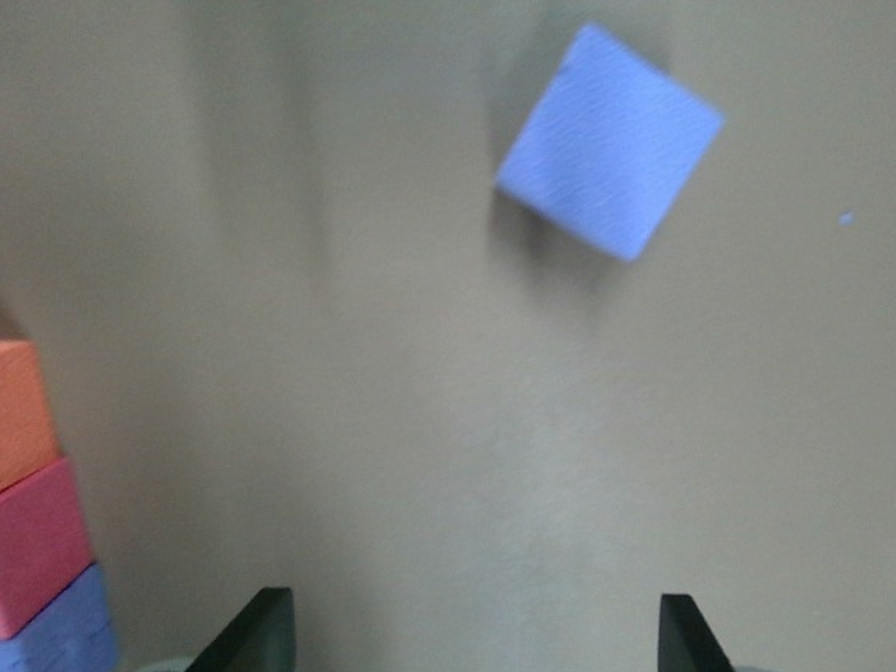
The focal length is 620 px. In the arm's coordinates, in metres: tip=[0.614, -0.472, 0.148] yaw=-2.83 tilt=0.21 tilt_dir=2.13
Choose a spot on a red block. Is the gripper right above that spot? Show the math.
Red block: at (44, 540)
Where the gripper would land: (479, 428)
Gap right in the image ≈ -0.206 m
Gap up in the image ≈ -0.040 m
Image right, in the arm's axes = (cos(yaw), sin(yaw)) = (cos(-2.83), sin(-2.83)) = (-0.952, -0.307)
Image up, in the arm's axes = (-sin(yaw), cos(yaw)) = (0.307, -0.952)
Move = gap right × image right + gap up × image up = -0.206 × (-0.952, -0.307) + (-0.040) × (0.307, -0.952) = (0.184, 0.101) m
Goal = tip + move = (0.614, -0.472) + (0.184, 0.101) = (0.798, -0.371) m
Length of the move = √(0.184² + 0.101²) = 0.210 m
Lined up (within 0.02 m)? 0.210 ≥ 0.02, so no
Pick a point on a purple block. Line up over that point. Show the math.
Purple block: at (61, 656)
Where the gripper would land: (479, 428)
Gap right in the image ≈ -0.208 m
Gap up in the image ≈ -0.100 m
Image right, in the arm's axes = (cos(yaw), sin(yaw)) = (cos(-2.83), sin(-2.83)) = (-0.952, -0.307)
Image up, in the arm's axes = (-sin(yaw), cos(yaw)) = (0.307, -0.952)
Move = gap right × image right + gap up × image up = -0.208 × (-0.952, -0.307) + (-0.100) × (0.307, -0.952) = (0.167, 0.159) m
Goal = tip + move = (0.614, -0.472) + (0.167, 0.159) = (0.781, -0.313) m
Length of the move = √(0.167² + 0.159²) = 0.231 m
Lined up already (within 0.02 m)? 0.231 ≥ 0.02, so no
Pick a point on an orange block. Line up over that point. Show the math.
Orange block: at (26, 424)
Where the gripper would land: (479, 428)
Gap right in the image ≈ -0.206 m
Gap up in the image ≈ 0.015 m
Image right, in the arm's axes = (cos(yaw), sin(yaw)) = (cos(-2.83), sin(-2.83)) = (-0.952, -0.307)
Image up, in the arm's axes = (-sin(yaw), cos(yaw)) = (0.307, -0.952)
Move = gap right × image right + gap up × image up = -0.206 × (-0.952, -0.307) + 0.015 × (0.307, -0.952) = (0.201, 0.049) m
Goal = tip + move = (0.614, -0.472) + (0.201, 0.049) = (0.815, -0.423) m
Length of the move = √(0.201² + 0.049²) = 0.207 m
Lined up already (within 0.02 m)? 0.207 ≥ 0.02, so no
